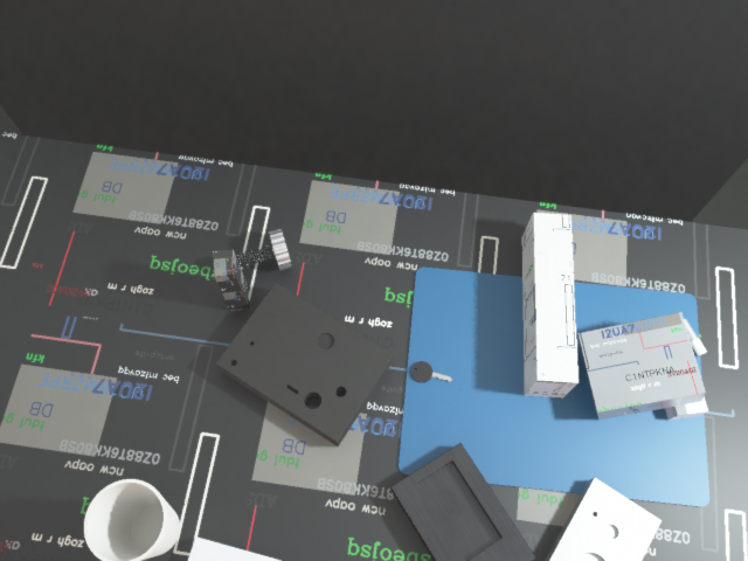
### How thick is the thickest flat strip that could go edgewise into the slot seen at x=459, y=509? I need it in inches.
1.7 inches

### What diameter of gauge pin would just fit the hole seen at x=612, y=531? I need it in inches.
0.6 inches

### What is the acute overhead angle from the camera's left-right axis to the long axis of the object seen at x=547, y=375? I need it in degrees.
86 degrees

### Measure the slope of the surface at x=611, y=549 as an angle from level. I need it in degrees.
0 degrees

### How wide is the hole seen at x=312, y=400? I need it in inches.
0.7 inches

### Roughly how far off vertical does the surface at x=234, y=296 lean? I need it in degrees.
0 degrees

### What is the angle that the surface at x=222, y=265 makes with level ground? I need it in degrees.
0 degrees

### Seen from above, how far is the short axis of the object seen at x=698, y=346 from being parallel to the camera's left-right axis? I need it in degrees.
25 degrees

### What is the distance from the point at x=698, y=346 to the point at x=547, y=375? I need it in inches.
8.1 inches

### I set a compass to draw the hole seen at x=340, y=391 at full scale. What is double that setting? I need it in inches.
0.5 inches

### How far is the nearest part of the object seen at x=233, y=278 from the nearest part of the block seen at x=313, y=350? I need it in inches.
0.6 inches

